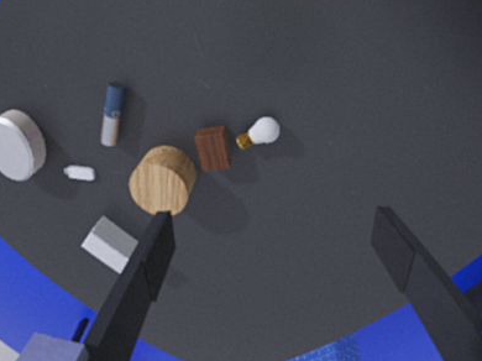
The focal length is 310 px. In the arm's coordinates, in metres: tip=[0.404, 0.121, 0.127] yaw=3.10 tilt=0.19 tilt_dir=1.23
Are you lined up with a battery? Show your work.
Battery: at (113, 113)
Where the gripper would land: (273, 102)
Error right in the picture ≈ -0.157 m
Error up in the picture ≈ -0.004 m
Picture right, in the arm's axes = (cos(yaw), sin(yaw)) = (cos(3.10), sin(3.10)) = (-0.999, 0.042)
Picture up, in the arm's axes = (-sin(yaw), cos(yaw)) = (-0.042, -0.999)
Move = error right * picture right + error up * picture up = -0.157 * (-0.999, 0.042) + (-0.004) * (-0.042, -0.999) = (0.157, -0.003) m
Target = tip + move = (0.404, 0.121) + (0.157, -0.003) = (0.561, 0.118) m
Length of the move = sqrt(0.157^2 + (-0.003)^2) = 0.157 m
Lined up (within 0.02 m)? 0.157 >= 0.02, so no
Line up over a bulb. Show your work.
Bulb: at (260, 132)
Where the gripper would land: (273, 102)
Error right in the picture ≈ -0.012 m
Error up in the picture ≈ -0.023 m
Picture right, in the arm's axes = (cos(yaw), sin(yaw)) = (cos(3.10), sin(3.10)) = (-0.999, 0.042)
Picture up, in the arm's axes = (-sin(yaw), cos(yaw)) = (-0.042, -0.999)
Move = error right * picture right + error up * picture up = -0.012 * (-0.999, 0.042) + (-0.023) * (-0.042, -0.999) = (0.013, 0.022) m
Target = tip + move = (0.404, 0.121) + (0.013, 0.022) = (0.417, 0.143) m
Length of the move = sqrt(0.013^2 + 0.022^2) = 0.026 m
Lined up already (within 0.02 m)? 0.026 >= 0.02, so no
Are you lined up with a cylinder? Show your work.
Cylinder: at (163, 181)
Where the gripper would land: (273, 102)
Error right in the picture ≈ -0.103 m
Error up in the picture ≈ -0.065 m
Picture right, in the arm's axes = (cos(yaw), sin(yaw)) = (cos(3.10), sin(3.10)) = (-0.999, 0.042)
Picture up, in the arm's axes = (-sin(yaw), cos(yaw)) = (-0.042, -0.999)
Move = error right * picture right + error up * picture up = -0.103 * (-0.999, 0.042) + (-0.065) * (-0.042, -0.999) = (0.106, 0.061) m
Target = tip + move = (0.404, 0.121) + (0.106, 0.061) = (0.510, 0.182) m
Length of the move = sqrt(0.106^2 + 0.061^2) = 0.122 m
Lined up (within 0.02 m)? 0.122 >= 0.02, so no
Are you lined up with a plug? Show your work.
Plug: at (79, 172)
Where the gripper would land: (273, 102)
Error right in the picture ≈ -0.227 m
Error up in the picture ≈ -0.082 m
Picture right, in the arm's axes = (cos(yaw), sin(yaw)) = (cos(3.10), sin(3.10)) = (-0.999, 0.042)
Picture up, in the arm's axes = (-sin(yaw), cos(yaw)) = (-0.042, -0.999)
Move = error right * picture right + error up * picture up = -0.227 * (-0.999, 0.042) + (-0.082) * (-0.042, -0.999) = (0.230, 0.072) m
Target = tip + move = (0.404, 0.121) + (0.230, 0.072) = (0.634, 0.193) m
Length of the move = sqrt(0.230^2 + 0.072^2) = 0.241 m
Lined up (within 0.02 m)? 0.241 >= 0.02, so no
